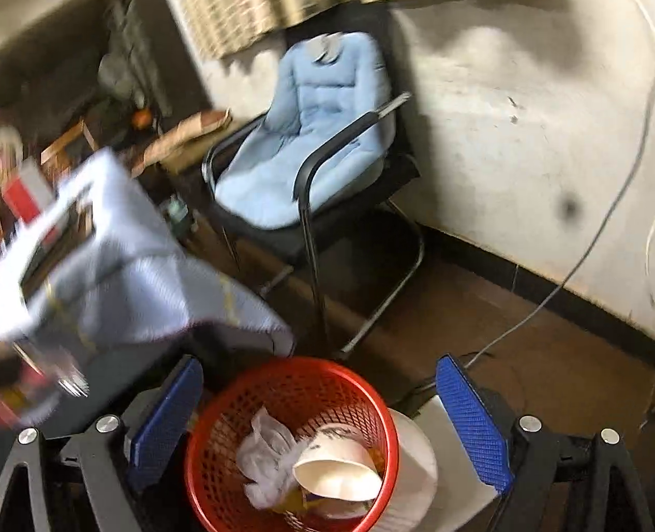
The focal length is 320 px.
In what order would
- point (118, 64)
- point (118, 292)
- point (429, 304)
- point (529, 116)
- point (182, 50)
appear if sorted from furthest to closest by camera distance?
point (118, 64), point (182, 50), point (429, 304), point (529, 116), point (118, 292)

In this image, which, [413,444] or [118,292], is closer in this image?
[118,292]

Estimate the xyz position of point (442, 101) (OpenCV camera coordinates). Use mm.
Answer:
(285, -408, 677)

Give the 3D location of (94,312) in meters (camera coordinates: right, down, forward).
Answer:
(-0.175, 0.034, 0.191)

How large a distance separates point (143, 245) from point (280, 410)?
233mm

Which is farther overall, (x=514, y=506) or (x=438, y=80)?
(x=438, y=80)

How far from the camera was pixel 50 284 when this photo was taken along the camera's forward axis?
0.556ft

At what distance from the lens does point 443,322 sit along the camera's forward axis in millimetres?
884

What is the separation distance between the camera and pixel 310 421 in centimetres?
33.9

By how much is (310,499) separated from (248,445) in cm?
9.0

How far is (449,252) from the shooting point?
999mm

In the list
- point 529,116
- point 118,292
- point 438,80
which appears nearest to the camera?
point 118,292

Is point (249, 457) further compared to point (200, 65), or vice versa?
point (200, 65)

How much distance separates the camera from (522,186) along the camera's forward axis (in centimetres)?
65.1

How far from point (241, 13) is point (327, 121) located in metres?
0.462

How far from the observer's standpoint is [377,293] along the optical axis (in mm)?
1035

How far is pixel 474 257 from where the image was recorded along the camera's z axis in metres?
0.925

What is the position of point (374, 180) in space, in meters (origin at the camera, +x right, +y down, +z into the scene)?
(0.107, -0.196, 0.704)

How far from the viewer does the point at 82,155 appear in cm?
138.8

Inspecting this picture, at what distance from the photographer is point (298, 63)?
2.583 feet

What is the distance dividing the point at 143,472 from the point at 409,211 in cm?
105.1

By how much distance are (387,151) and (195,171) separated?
875 mm

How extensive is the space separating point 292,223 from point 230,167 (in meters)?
0.423
